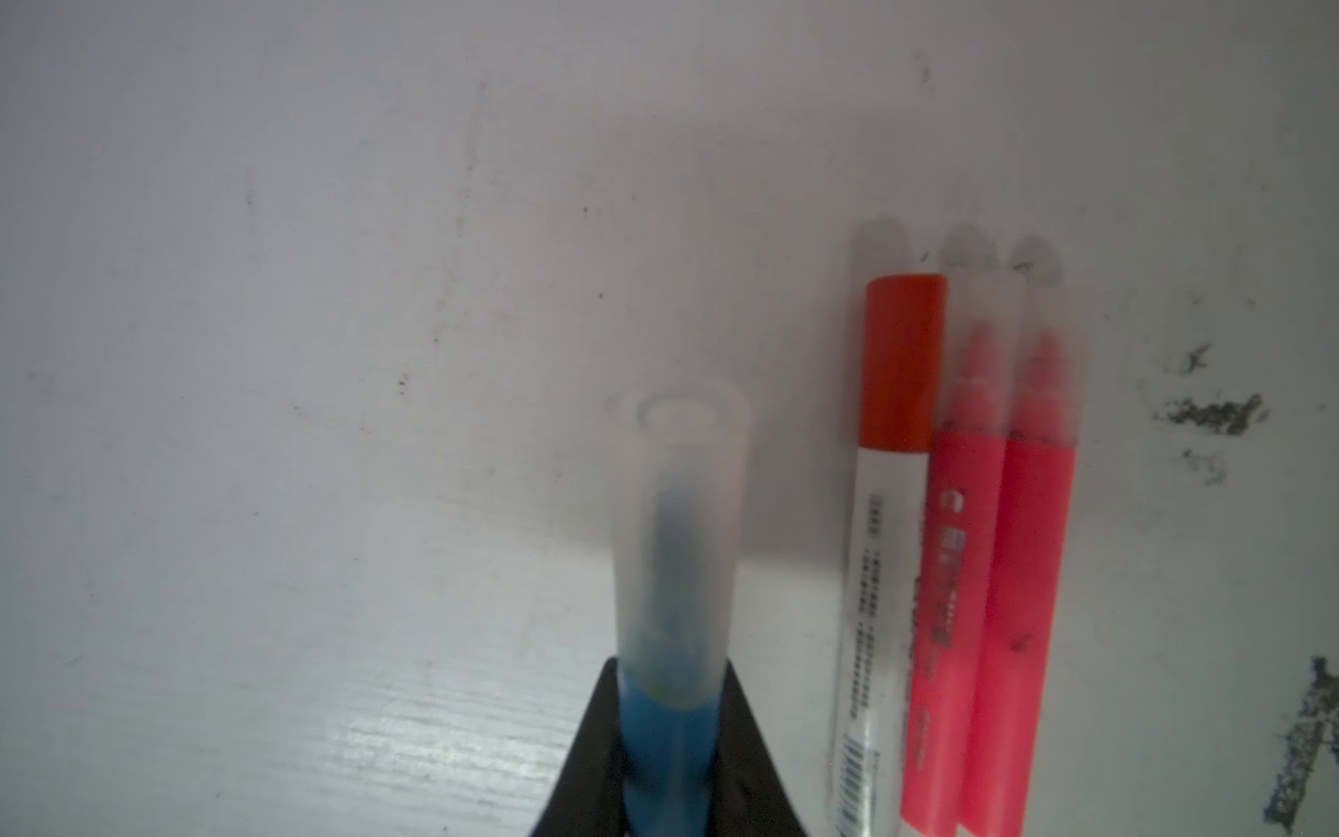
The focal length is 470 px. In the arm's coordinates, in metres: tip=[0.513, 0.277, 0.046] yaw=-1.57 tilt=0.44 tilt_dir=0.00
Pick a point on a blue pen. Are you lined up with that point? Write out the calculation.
Blue pen: pixel (670, 747)
Spot straight below the gripper: (662, 679)
Error right in the picture: about 0.002 m
Error up in the picture: about 0.004 m
Picture right, in the arm's axes = (cos(yaw), sin(yaw)) = (cos(-1.57), sin(-1.57)) = (0.001, -1.000)
Picture up, in the arm's axes = (-sin(yaw), cos(yaw)) = (1.000, 0.001)
Move = error right * picture right + error up * picture up = 0.002 * (0.001, -1.000) + 0.004 * (1.000, 0.001) = (0.004, -0.002) m
New position = tip + move = (0.513, 0.277) + (0.004, -0.002) = (0.517, 0.275) m
Distance to move = sqrt(0.004^2 + (-0.002)^2) = 0.004 m
Lined up (within 0.02 m)? 0.004 < 0.02, so yes
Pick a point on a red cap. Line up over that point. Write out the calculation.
Red cap: pixel (902, 354)
Spot straight below the gripper: (662, 679)
Error right in the picture: about 0.056 m
Error up in the picture: about 0.062 m
Picture right, in the arm's axes = (cos(yaw), sin(yaw)) = (cos(-1.57), sin(-1.57)) = (0.001, -1.000)
Picture up, in the arm's axes = (-sin(yaw), cos(yaw)) = (1.000, 0.001)
Move = error right * picture right + error up * picture up = 0.056 * (0.001, -1.000) + 0.062 * (1.000, 0.001) = (0.062, -0.056) m
New position = tip + move = (0.513, 0.277) + (0.062, -0.056) = (0.575, 0.221) m
Distance to move = sqrt(0.062^2 + (-0.056)^2) = 0.084 m
Lined up to begin with (within 0.02 m)? 0.084 >= 0.02, so no
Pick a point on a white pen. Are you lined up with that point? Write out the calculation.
White pen: pixel (865, 616)
Spot straight below the gripper: (662, 679)
Error right in the picture: about 0.049 m
Error up in the picture: about 0.004 m
Picture right, in the arm's axes = (cos(yaw), sin(yaw)) = (cos(-1.57), sin(-1.57)) = (0.001, -1.000)
Picture up, in the arm's axes = (-sin(yaw), cos(yaw)) = (1.000, 0.001)
Move = error right * picture right + error up * picture up = 0.049 * (0.001, -1.000) + 0.004 * (1.000, 0.001) = (0.004, -0.049) m
New position = tip + move = (0.513, 0.277) + (0.004, -0.049) = (0.517, 0.228) m
Distance to move = sqrt(0.004^2 + (-0.049)^2) = 0.049 m
Lined up (within 0.02 m)? 0.049 >= 0.02, so no
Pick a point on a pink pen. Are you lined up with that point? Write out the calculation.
Pink pen: pixel (956, 579)
Spot straight below the gripper: (662, 679)
Error right in the picture: about 0.070 m
Error up in the picture: about 0.012 m
Picture right, in the arm's axes = (cos(yaw), sin(yaw)) = (cos(-1.57), sin(-1.57)) = (0.001, -1.000)
Picture up, in the arm's axes = (-sin(yaw), cos(yaw)) = (1.000, 0.001)
Move = error right * picture right + error up * picture up = 0.070 * (0.001, -1.000) + 0.012 * (1.000, 0.001) = (0.012, -0.070) m
New position = tip + move = (0.513, 0.277) + (0.012, -0.070) = (0.525, 0.207) m
Distance to move = sqrt(0.012^2 + (-0.070)^2) = 0.071 m
Lined up (within 0.02 m)? 0.071 >= 0.02, so no
